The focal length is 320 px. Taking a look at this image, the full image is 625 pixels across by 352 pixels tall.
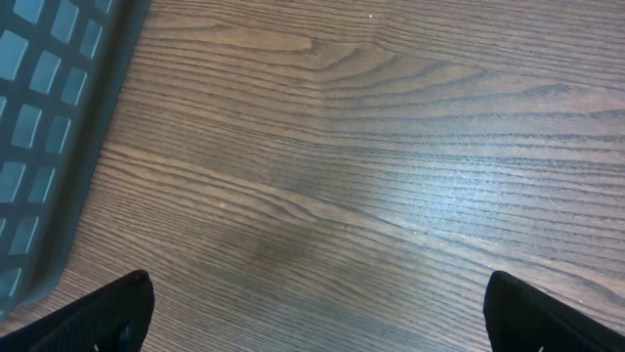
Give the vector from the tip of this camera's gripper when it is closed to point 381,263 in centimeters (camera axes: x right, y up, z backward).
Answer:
(4.9, -2.8, -13.1)

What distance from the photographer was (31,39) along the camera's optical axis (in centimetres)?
18.6

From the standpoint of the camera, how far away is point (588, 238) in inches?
8.14

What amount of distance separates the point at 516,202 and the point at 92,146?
327mm

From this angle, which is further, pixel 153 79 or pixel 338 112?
pixel 153 79

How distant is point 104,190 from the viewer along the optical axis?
0.884 feet

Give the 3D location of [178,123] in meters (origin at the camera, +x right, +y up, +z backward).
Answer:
(-0.114, 0.045, -0.266)

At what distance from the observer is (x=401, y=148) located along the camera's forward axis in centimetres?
23.4

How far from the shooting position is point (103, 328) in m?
0.073

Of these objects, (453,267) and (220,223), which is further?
(220,223)

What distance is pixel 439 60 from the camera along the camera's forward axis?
237 millimetres

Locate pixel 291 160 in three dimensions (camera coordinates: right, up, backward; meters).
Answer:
(-0.018, 0.013, -0.246)

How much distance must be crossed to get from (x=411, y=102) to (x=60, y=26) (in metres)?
0.241

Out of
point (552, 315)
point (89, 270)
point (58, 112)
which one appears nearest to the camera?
point (552, 315)

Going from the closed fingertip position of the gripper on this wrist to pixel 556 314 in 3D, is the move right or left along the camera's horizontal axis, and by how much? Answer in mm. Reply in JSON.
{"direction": "right", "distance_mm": 53}

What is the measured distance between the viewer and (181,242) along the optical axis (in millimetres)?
252

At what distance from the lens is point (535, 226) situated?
213mm

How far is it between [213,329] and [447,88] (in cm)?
25.2

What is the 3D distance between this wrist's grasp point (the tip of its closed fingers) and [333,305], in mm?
146

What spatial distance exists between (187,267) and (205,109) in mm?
129

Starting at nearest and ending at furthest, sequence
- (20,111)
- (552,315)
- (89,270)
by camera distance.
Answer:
(552,315) → (20,111) → (89,270)

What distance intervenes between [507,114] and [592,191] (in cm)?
7.4

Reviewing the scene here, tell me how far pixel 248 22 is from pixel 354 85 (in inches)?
4.25

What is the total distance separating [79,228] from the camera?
269 mm

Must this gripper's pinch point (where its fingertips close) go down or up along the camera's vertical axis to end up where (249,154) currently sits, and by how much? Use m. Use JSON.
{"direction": "up", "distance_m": 0.052}

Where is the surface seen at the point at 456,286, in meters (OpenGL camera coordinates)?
(0.097, -0.075, -0.216)

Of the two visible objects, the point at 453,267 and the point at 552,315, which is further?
the point at 453,267
